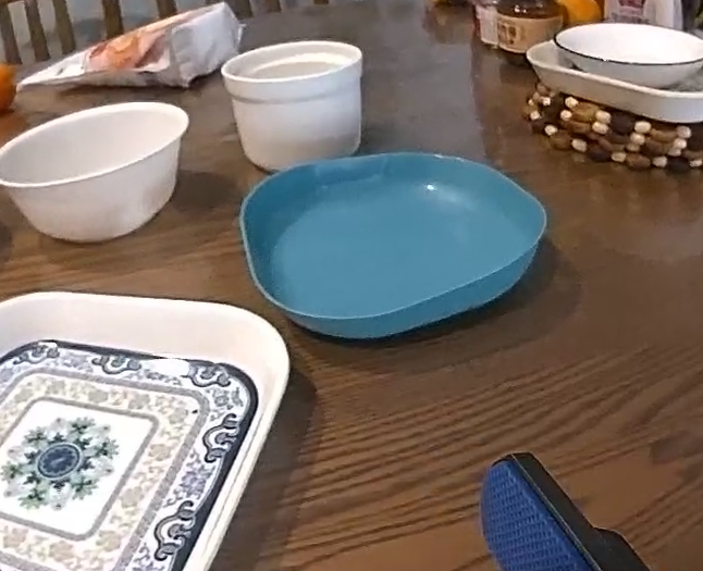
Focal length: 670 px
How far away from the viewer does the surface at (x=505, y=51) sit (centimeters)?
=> Around 54.4 centimeters.
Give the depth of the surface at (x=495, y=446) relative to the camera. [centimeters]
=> Around 21.4 centimeters.
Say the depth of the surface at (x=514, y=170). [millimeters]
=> Around 381 millimeters.
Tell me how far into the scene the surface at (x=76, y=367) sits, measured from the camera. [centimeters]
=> Around 25.1 centimeters.
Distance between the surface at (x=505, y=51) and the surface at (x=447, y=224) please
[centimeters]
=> Around 29.5 centimeters.
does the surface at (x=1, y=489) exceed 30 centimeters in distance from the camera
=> No.
